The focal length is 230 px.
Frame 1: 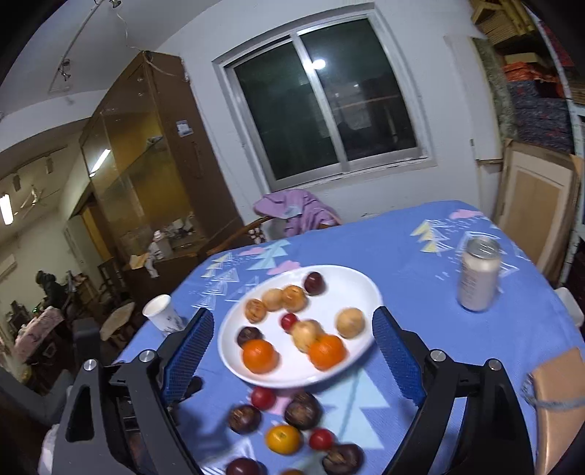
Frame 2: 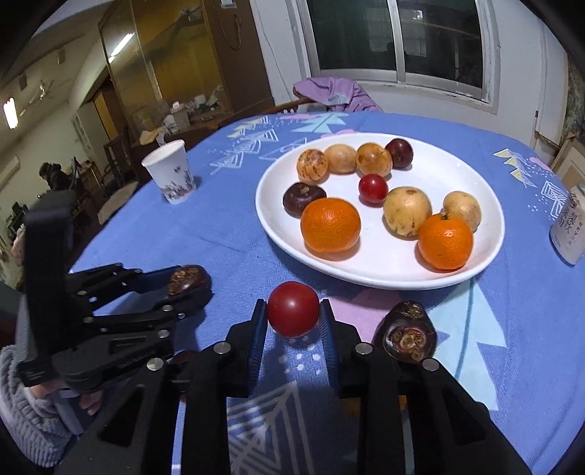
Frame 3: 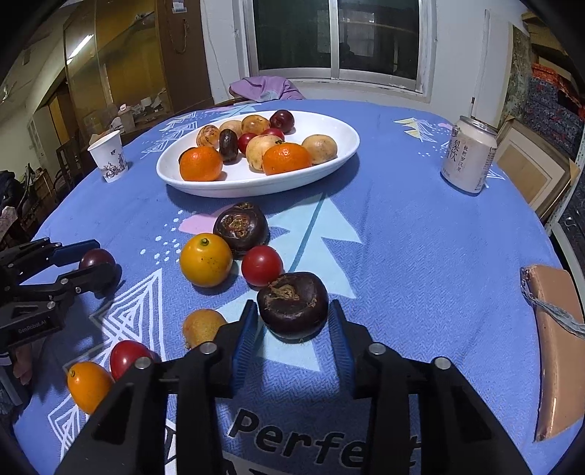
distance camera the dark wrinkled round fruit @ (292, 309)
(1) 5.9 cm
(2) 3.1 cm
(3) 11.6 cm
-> 3
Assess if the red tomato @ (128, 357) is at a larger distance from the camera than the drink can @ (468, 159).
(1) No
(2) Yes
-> 1
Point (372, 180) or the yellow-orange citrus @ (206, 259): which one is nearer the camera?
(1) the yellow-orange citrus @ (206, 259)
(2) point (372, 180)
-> 1
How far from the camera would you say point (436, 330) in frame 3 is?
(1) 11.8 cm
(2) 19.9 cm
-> 1
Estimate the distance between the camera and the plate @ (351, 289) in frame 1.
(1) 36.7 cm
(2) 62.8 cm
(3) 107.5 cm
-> 1
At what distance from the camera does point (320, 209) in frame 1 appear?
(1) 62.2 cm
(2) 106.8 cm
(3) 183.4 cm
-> 2
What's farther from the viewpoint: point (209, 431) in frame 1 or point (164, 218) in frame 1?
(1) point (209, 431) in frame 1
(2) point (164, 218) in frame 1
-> 2
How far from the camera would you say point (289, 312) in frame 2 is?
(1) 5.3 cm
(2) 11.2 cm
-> 2
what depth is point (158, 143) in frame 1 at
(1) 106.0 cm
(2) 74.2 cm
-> 1
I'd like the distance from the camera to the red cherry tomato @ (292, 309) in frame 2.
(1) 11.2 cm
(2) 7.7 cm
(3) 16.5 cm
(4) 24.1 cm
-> 1
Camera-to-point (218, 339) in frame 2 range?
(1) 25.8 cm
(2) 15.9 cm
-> 2
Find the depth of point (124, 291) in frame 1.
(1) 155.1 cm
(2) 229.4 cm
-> 1
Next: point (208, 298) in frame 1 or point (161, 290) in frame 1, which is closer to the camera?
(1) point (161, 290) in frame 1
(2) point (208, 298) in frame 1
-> 2
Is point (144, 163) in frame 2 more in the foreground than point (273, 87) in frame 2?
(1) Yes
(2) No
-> 1
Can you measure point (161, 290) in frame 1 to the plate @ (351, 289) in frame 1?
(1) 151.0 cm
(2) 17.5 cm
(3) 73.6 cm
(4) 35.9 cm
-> 1
